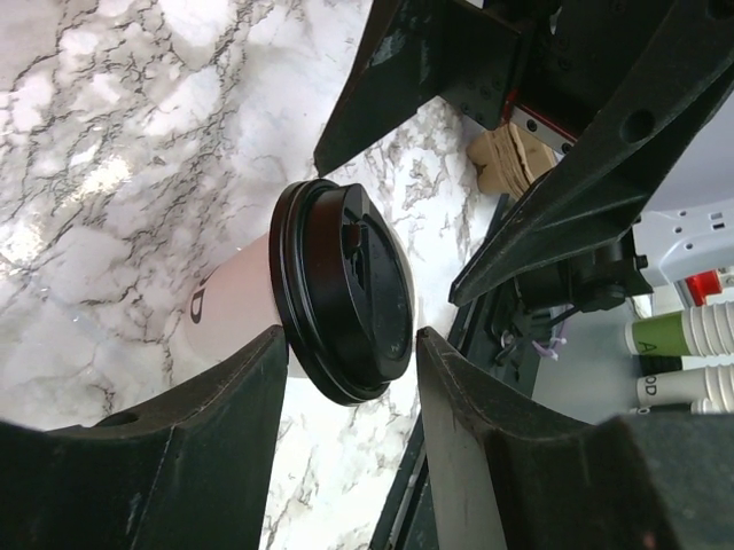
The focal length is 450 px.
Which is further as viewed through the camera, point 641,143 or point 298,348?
point 298,348

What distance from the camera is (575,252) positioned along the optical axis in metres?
0.180

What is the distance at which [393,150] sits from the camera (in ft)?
1.420

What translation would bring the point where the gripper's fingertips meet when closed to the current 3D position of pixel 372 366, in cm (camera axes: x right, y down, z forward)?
(0.7, 1.2, 1.4)

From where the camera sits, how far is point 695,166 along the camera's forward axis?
64.8 centimetres

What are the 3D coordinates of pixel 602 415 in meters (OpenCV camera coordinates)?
(0.350, 0.203, 0.670)

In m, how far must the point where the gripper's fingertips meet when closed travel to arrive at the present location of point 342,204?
0.048

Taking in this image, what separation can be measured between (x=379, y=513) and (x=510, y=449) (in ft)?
1.046

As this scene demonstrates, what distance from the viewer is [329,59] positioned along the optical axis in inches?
15.45

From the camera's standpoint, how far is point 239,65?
32.0 centimetres

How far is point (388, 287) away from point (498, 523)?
0.431ft

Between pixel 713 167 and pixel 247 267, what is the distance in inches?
28.40

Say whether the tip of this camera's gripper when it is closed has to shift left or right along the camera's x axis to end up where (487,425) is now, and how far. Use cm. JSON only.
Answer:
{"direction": "right", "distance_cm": 2.4}

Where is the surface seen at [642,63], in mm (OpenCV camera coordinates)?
(77, -61, 125)

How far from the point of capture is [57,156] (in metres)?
0.225

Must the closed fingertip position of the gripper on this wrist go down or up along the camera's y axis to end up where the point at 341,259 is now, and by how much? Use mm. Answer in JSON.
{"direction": "up", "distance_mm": 26}

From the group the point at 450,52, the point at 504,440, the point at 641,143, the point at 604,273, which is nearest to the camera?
the point at 504,440

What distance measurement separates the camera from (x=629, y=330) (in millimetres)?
829

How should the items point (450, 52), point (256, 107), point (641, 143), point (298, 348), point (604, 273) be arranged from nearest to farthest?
point (641, 143)
point (298, 348)
point (450, 52)
point (256, 107)
point (604, 273)

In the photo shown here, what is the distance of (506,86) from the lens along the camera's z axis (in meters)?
0.193

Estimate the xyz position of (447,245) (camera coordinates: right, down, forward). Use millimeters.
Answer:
(81, -36, 468)

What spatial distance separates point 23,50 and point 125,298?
0.133m

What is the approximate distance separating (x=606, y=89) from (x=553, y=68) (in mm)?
28

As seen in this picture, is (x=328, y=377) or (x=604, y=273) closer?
(x=328, y=377)

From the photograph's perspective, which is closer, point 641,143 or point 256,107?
point 641,143

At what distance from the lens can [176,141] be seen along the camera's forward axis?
0.273m

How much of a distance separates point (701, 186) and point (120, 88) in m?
0.759
